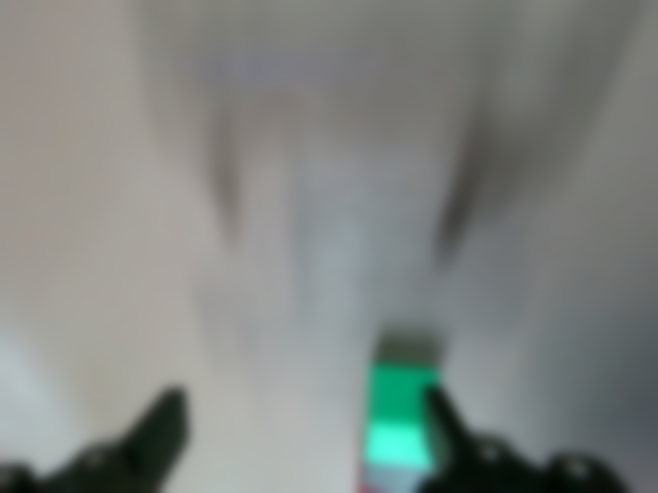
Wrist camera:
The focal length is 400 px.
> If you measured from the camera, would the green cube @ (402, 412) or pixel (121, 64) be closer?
pixel (121, 64)
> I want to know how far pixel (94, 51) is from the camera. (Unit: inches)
5.4 inches
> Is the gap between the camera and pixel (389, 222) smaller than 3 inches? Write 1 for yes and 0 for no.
0
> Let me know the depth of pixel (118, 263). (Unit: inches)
7.4 inches
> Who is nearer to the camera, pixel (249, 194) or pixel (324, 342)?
pixel (249, 194)
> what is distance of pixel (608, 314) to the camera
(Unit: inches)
7.0 inches
